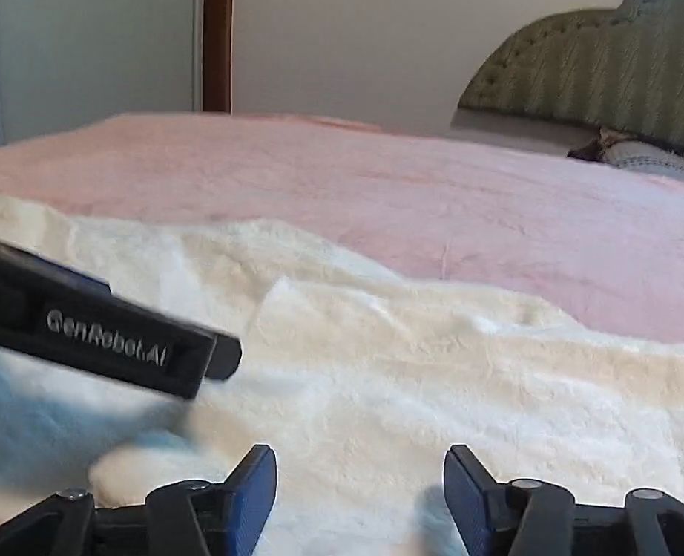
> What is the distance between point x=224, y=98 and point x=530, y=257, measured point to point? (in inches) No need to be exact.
58 in
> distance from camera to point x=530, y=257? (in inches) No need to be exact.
14 in
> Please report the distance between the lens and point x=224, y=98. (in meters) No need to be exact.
1.64 m
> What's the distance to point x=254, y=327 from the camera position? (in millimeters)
236 mm
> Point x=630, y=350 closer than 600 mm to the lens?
Yes
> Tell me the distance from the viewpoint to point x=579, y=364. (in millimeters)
223 mm
